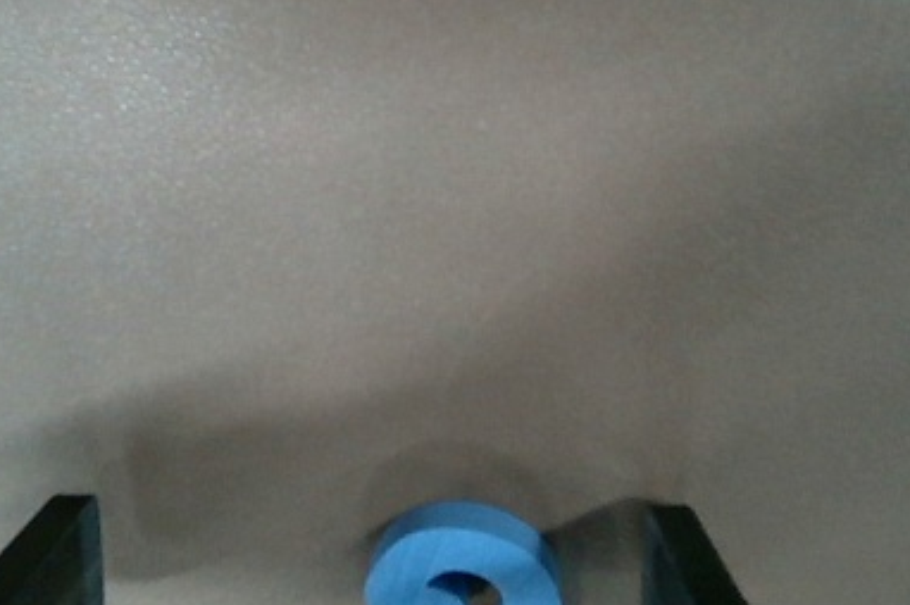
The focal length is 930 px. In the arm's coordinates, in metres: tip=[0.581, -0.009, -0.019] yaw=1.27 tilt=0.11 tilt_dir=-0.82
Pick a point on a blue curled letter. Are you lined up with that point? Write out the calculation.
Blue curled letter: at (449, 546)
Where the gripper would land: (373, 547)
Error right in the picture ≈ 0.014 m
Error up in the picture ≈ 0.011 m
Picture right, in the arm's axes = (cos(yaw), sin(yaw)) = (cos(1.27), sin(1.27)) = (0.296, 0.955)
Picture up, in the arm's axes = (-sin(yaw), cos(yaw)) = (-0.955, 0.296)
Move = error right × picture right + error up × picture up = 0.014 × (0.296, 0.955) + 0.011 × (-0.955, 0.296) = (-0.006, 0.017) m
Target = tip + move = (0.581, -0.009) + (-0.006, 0.017) = (0.575, 0.008) m
Distance to move = √((-0.006)² + 0.017²) = 0.018 m
Lined up (within 0.02 m)? 0.018 < 0.02, so yes
